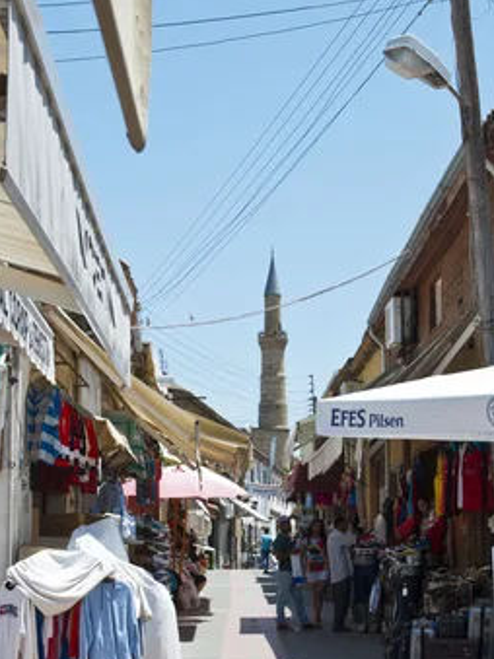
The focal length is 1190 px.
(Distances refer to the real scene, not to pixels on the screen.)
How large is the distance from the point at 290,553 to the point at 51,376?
6102 millimetres

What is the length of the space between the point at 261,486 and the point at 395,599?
2160 inches

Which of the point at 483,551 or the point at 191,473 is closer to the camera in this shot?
the point at 483,551

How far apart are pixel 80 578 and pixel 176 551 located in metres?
12.1

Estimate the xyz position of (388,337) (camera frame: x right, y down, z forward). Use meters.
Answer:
(2.53, 0.14, 21.36)

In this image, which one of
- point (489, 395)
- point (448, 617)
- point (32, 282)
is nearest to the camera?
point (32, 282)

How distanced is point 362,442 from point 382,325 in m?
2.81

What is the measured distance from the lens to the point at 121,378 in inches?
229

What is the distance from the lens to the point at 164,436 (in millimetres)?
17898

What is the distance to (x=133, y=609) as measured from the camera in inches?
383

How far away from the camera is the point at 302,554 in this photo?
714 inches

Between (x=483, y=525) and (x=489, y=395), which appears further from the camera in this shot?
(x=483, y=525)

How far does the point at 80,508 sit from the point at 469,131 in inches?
293

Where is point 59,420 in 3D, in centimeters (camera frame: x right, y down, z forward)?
(-185, 90, 1174)

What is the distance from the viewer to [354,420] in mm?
9563

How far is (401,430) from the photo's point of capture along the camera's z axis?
9381 millimetres

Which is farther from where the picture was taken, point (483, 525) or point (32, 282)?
point (483, 525)

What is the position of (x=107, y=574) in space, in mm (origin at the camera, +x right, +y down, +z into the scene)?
(-1137, 1998, 9601)

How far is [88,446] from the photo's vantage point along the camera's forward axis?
1330 centimetres

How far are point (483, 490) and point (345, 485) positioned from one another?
493 inches

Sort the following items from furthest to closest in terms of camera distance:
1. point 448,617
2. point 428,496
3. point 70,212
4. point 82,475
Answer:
point 428,496
point 82,475
point 448,617
point 70,212

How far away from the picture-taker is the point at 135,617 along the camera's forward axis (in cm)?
976

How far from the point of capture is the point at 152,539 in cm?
1525
